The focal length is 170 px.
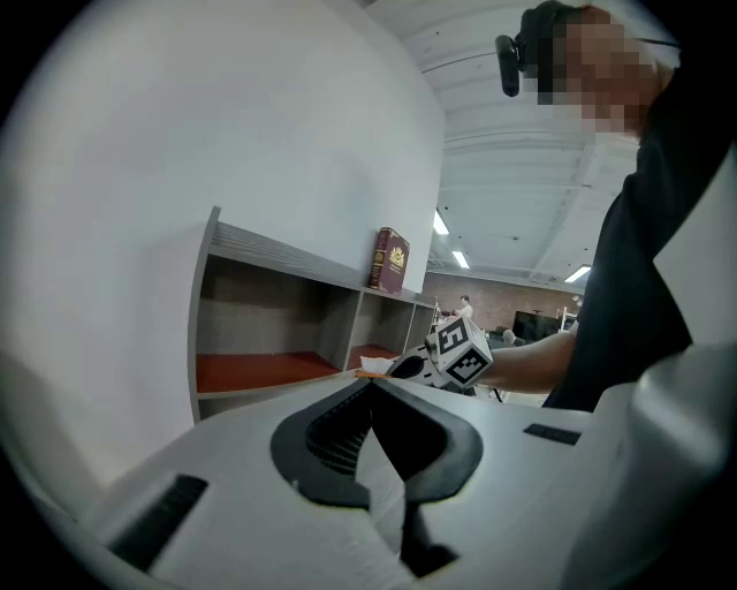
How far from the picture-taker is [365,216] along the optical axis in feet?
1.812

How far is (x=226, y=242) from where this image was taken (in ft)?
0.890

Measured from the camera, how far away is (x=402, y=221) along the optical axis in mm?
727

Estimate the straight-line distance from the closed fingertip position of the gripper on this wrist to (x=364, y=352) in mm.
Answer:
503

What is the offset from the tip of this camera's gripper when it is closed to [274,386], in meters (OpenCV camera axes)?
(-0.176, 0.119, 0.162)

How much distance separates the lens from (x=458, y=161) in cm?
154.7

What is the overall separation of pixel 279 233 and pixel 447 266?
482.2 cm

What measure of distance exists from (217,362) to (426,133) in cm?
139.4

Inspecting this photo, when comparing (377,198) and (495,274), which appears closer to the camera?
(377,198)

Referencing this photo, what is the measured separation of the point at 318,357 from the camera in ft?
1.471

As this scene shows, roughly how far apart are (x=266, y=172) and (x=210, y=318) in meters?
0.328

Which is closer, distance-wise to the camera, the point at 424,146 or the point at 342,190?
the point at 342,190

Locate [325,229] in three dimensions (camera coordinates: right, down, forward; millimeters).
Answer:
(-113, -166, 447)

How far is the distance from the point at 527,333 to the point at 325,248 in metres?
4.758

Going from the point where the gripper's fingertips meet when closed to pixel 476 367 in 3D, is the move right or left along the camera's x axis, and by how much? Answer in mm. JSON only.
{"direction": "right", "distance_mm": 153}

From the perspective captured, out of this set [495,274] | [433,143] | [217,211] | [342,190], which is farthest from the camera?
[495,274]

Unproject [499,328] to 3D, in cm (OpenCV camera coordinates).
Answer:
(249.0, 70.6, 279.9)

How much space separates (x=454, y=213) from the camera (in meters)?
2.555

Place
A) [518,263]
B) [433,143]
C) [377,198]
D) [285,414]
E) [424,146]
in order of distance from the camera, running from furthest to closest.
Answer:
[518,263], [433,143], [424,146], [377,198], [285,414]

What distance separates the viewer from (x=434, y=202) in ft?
3.218

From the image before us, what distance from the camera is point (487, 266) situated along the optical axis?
3793 mm

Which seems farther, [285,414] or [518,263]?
[518,263]

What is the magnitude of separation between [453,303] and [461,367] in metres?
4.749

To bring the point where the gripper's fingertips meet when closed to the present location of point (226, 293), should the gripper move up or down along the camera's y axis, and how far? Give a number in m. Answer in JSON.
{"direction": "up", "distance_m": 0.050}

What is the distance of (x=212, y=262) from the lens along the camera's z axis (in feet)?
0.877

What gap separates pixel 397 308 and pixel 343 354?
337 mm

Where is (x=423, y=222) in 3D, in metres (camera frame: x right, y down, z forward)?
(0.305, -0.376, 0.891)
